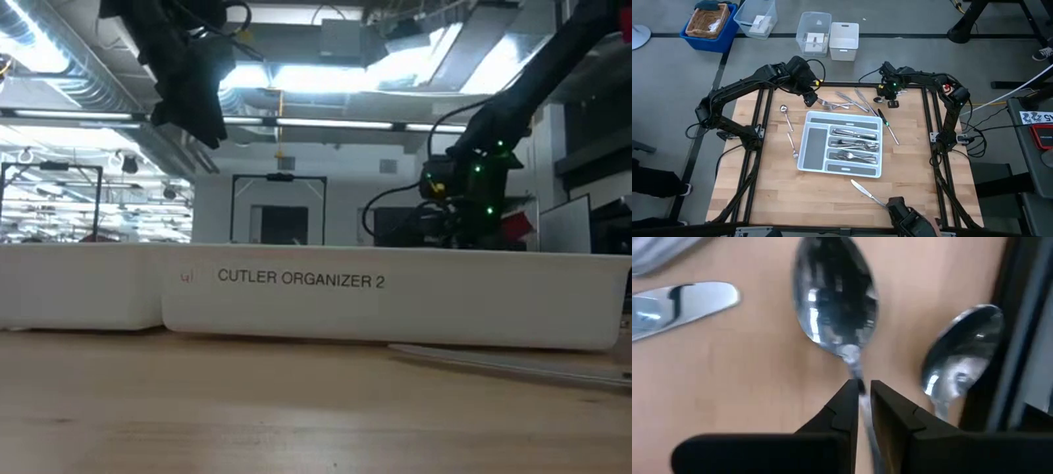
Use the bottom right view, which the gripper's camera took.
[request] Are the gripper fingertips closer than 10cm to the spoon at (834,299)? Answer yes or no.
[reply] yes
